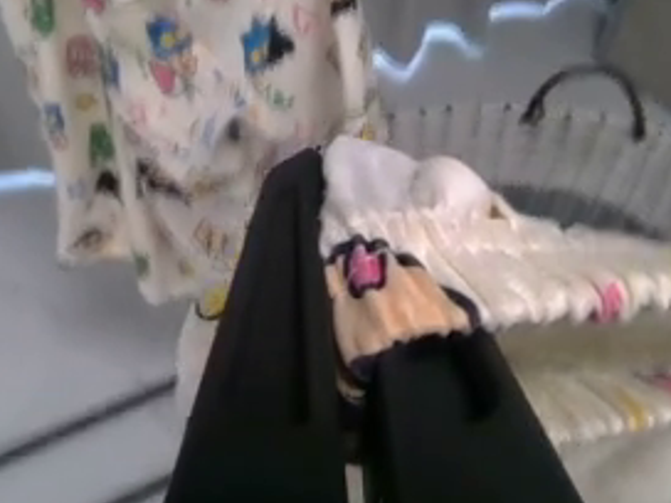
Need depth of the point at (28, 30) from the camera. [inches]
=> 25.4 inches.
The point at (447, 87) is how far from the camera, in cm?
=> 174.4 centimeters.
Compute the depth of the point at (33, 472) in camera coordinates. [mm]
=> 1140 millimeters.
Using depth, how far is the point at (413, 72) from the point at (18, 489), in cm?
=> 114.9 centimeters.
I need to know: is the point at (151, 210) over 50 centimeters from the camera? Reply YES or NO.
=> YES.
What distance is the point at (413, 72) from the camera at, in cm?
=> 175.9 centimeters.
